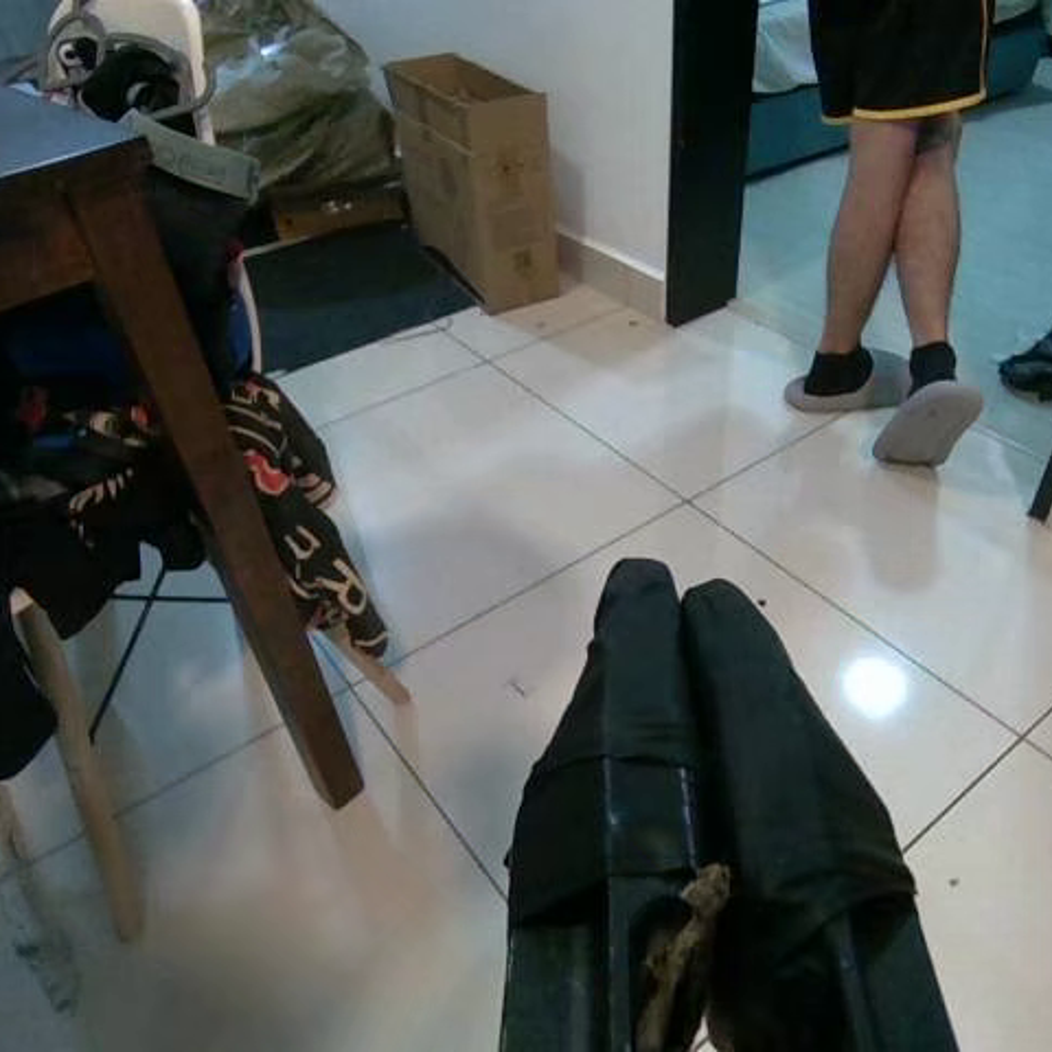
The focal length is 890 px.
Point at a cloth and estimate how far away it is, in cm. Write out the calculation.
Location: (897, 60)
Edge pixels: (816, 60), (985, 60)
Span in the image = 985 - 816 = 169 px
Physical span ≈ 23.7 cm
Depth = focal length × physical span / span in the image = 890 × 23.7 / 169 = 124.8 cm
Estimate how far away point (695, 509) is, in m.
1.340
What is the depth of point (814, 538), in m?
1.283
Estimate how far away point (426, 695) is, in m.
1.091
